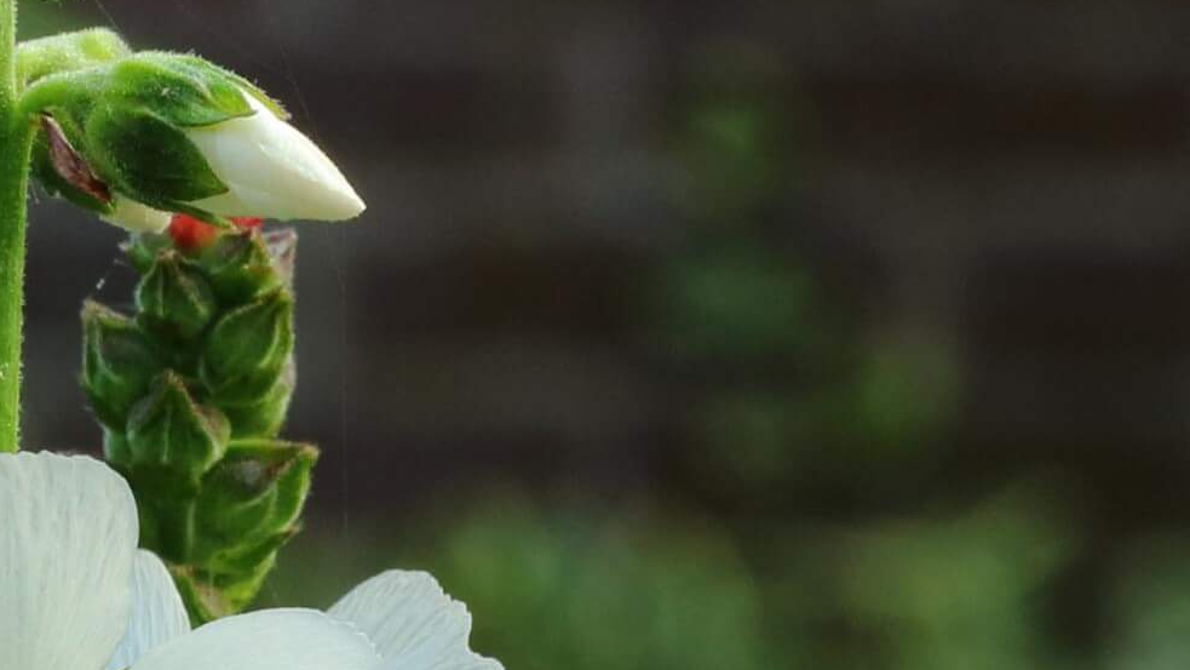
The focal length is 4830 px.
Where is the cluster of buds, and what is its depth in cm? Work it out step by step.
Position in the image: (205, 401)
Edge pixels: (191, 219), (219, 614)
Apparent size = √((219 − 191)² + (614 − 219)²) = 396 px
Real size ≈ 1.4 cm
Distance from the camera = focal length × real size ÷ apparent size = 4830 × 1.4 ÷ 396 = 17.1 cm
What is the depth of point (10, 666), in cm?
16.4
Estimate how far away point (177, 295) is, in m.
0.18
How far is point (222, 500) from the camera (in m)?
0.18
